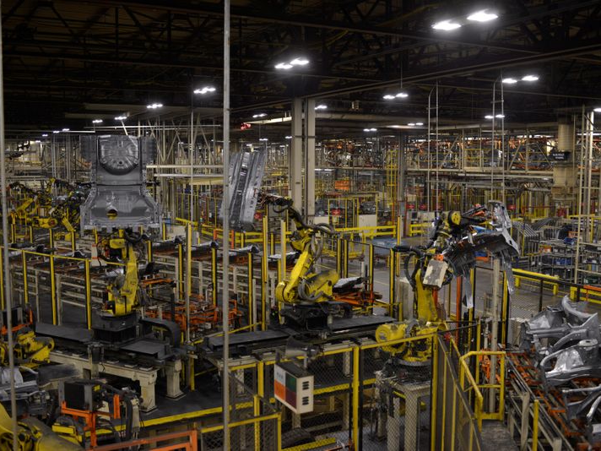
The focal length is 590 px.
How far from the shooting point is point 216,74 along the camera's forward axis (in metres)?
17.2

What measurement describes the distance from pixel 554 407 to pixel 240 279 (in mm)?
7825

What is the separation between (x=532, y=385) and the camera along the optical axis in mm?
8053

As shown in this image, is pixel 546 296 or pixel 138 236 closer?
pixel 138 236

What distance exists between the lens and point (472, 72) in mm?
12104

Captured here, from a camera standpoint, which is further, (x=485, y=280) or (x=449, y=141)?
(x=449, y=141)

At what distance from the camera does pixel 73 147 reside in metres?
31.1

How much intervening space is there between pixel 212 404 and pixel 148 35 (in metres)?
7.40

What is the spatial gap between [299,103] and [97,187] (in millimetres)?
8035

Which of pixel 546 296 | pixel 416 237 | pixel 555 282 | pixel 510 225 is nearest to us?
pixel 510 225

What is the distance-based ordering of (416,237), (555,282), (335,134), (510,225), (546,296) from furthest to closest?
(335,134) → (416,237) → (546,296) → (555,282) → (510,225)

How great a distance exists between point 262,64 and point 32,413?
947cm

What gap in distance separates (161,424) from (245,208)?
11.3ft

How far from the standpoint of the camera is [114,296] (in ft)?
30.7

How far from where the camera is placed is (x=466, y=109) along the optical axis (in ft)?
75.2

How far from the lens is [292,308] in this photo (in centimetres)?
985

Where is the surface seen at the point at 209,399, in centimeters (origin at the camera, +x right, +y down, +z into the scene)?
(-136, 261, 886)

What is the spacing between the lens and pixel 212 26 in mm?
13238

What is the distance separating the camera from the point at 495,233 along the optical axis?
27.7 ft

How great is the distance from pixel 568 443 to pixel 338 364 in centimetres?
434

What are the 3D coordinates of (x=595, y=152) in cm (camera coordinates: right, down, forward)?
(1658, -410, 3304)

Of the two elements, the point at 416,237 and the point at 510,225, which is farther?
the point at 416,237

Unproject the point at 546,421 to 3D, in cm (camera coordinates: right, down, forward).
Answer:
(299, 238, 716)
